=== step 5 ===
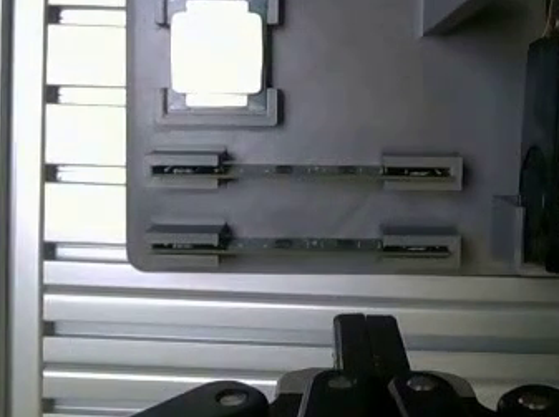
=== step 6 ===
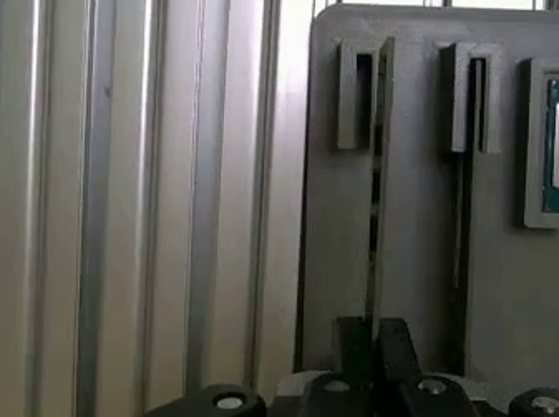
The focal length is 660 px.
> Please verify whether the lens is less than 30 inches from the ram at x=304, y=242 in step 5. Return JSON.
{"answer": true}
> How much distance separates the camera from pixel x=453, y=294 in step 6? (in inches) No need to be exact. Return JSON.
{"answer_in": 9}
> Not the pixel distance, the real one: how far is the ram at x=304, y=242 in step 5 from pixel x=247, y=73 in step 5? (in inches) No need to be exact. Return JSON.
{"answer_in": 3}
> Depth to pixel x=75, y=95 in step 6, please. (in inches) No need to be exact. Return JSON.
{"answer_in": 9}
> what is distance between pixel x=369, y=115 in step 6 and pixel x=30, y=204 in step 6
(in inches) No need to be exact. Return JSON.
{"answer_in": 5}
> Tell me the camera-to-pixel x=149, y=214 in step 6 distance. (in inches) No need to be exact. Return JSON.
{"answer_in": 9}
